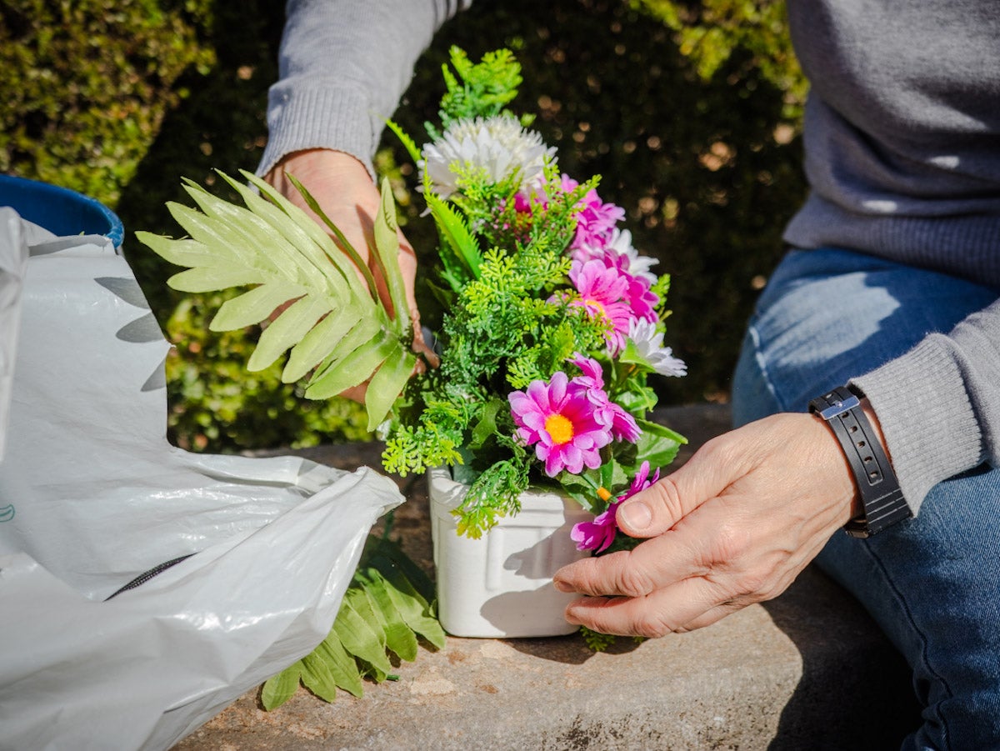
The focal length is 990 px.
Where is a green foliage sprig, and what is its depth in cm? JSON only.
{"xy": [367, 629], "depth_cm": 48.5}
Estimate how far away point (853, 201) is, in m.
0.577
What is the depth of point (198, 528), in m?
0.452
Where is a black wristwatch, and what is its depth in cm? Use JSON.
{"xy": [863, 461], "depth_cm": 44.1}
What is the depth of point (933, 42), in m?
0.523
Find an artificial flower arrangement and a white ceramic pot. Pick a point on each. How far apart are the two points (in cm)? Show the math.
Artificial flower arrangement: at (492, 338), depth ~ 45.3 cm
White ceramic pot: at (502, 565), depth ~ 47.7 cm
Offset across the image ~ 10.9 cm
Depth offset = 47.7 - 45.3 = 2.4 cm
Straight-line distance = sqrt(offset across the image**2 + depth offset**2) = sqrt(10.9**2 + 2.4**2) = 11.2 cm
